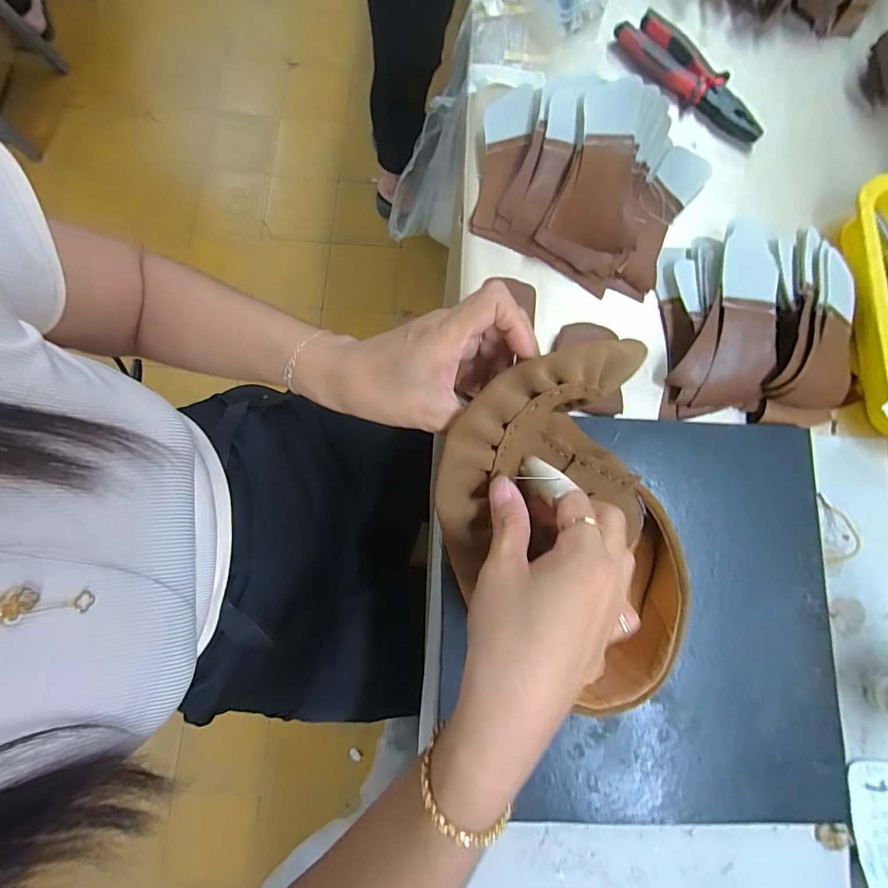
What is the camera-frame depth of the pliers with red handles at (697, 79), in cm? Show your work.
Opposite edges: (620, 22), (754, 145)
True span across the line of sight ≈ 18.8 cm
Span in the image = sqrt((754 - 620)^2 + (145 - 22)^2) = 182 px
Focal length ≈ 440 px
Depth = focal length * true span / span in the image = 440 * 18.8 / 182 = 45.5 cm
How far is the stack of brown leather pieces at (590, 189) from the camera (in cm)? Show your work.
Opposite edges: (487, 107), (685, 208)
True span across the line of sight ≈ 20.9 cm
Span in the image = sqrt((685 - 487)^2 + (208 - 107)^2) = 222 px
Depth = focal length * true span / span in the image = 440 * 20.9 / 222 = 41.4 cm
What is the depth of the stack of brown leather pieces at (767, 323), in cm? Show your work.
Opposite edges: (747, 219), (747, 421)
True span across the line of sight ≈ 18.1 cm
Span in the image = 421 - 219 = 202 px
Depth = focal length * true span / span in the image = 440 * 18.1 / 202 = 39.4 cm
